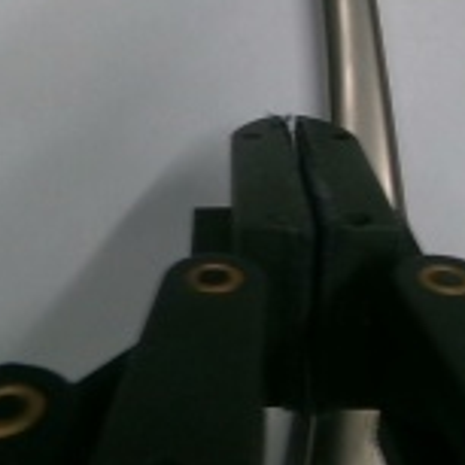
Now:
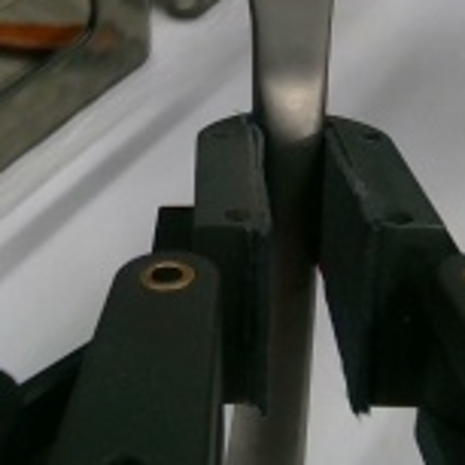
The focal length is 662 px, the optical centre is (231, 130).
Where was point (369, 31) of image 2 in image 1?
out of view
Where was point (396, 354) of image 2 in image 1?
on the gripper
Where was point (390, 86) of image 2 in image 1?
out of view
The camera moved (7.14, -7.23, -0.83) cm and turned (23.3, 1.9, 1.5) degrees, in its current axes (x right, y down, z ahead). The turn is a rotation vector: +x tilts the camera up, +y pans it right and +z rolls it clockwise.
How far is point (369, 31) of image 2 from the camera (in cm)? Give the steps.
In image 1: out of view, so can't triangulate
Estimated depth ≈ 28.9 cm
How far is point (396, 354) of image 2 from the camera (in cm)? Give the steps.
In image 1: it moves with the camera, so can't triangulate
Estimated depth ≈ 7.5 cm
